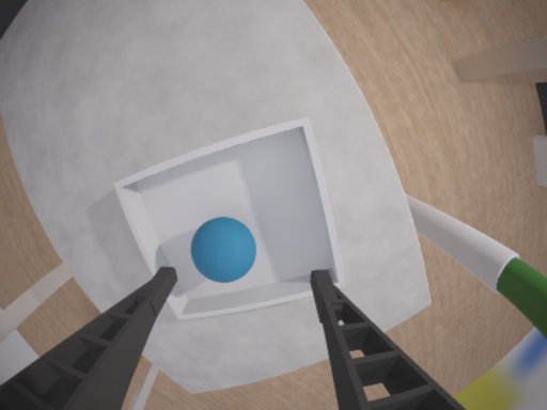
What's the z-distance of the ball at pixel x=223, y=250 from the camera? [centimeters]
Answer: 19.9 cm
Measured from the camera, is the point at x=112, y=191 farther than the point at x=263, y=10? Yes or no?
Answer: yes
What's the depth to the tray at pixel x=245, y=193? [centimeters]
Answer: 25.0 cm
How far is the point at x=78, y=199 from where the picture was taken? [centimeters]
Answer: 25.0 cm
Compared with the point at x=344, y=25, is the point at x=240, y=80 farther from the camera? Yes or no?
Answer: no
